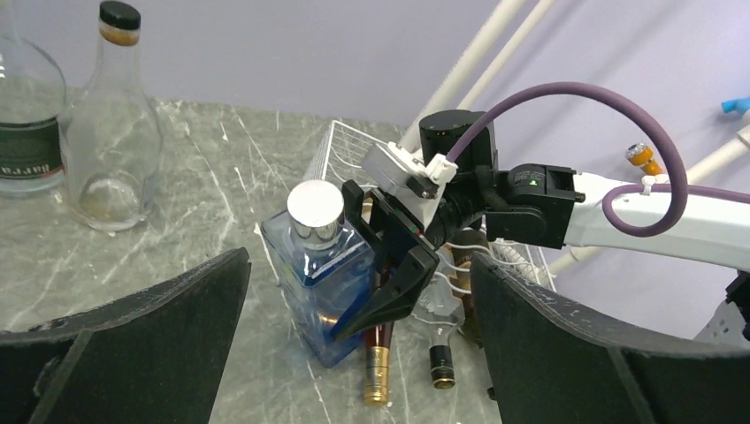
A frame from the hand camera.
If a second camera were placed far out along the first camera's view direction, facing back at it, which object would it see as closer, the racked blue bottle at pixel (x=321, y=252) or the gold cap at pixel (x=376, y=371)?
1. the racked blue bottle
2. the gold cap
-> 2.
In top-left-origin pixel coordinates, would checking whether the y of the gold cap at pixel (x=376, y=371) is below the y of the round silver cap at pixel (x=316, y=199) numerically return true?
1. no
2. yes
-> 1.
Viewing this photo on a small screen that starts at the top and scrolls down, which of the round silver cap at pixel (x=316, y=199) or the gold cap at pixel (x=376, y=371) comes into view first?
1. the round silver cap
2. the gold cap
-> 1.
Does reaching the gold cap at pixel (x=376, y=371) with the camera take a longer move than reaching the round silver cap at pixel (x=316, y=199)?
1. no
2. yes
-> 2.
